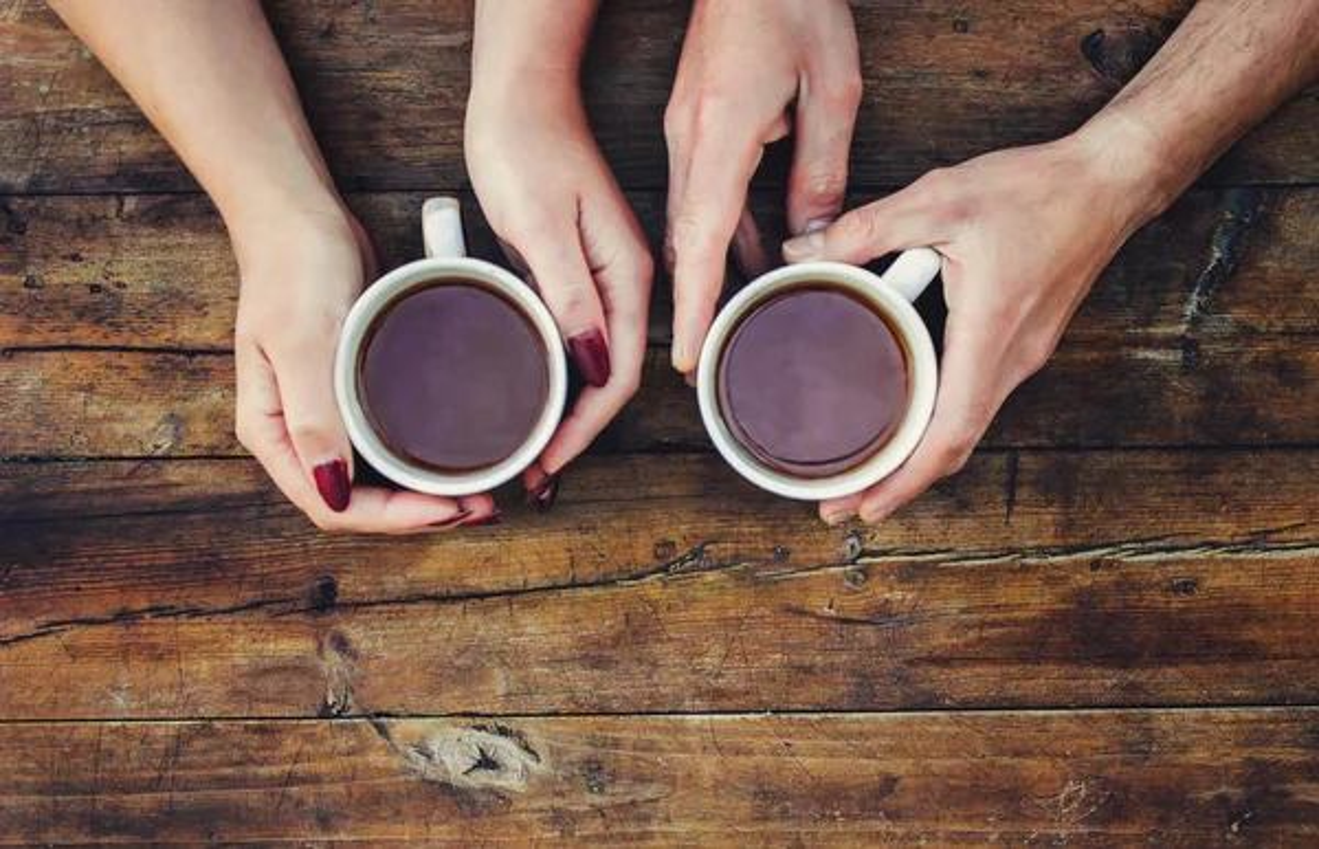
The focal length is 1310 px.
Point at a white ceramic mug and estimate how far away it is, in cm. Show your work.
Location: (425, 278)
Edge pixels: (440, 199), (449, 495)
Size in pixels = √((449 − 440)² + (495 − 199)²) = 296 px
Actual size ≈ 11.0 cm
Distance from the camera = focal length × actual size ÷ size in pixels = 1310 × 11.0 ÷ 296 = 48.7 cm
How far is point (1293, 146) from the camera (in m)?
0.577
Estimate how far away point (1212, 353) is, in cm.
57.9
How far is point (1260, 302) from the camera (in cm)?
57.9
